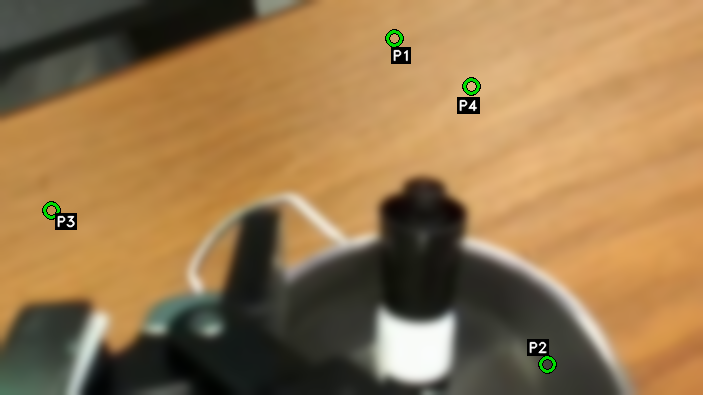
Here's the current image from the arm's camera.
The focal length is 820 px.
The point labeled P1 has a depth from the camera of 270 mm.
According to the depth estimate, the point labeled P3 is 254 mm from the camera.
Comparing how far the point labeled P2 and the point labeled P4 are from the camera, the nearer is the point labeled P2.
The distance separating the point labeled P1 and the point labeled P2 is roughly 122 mm.
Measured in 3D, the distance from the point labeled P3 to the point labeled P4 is 137 mm.
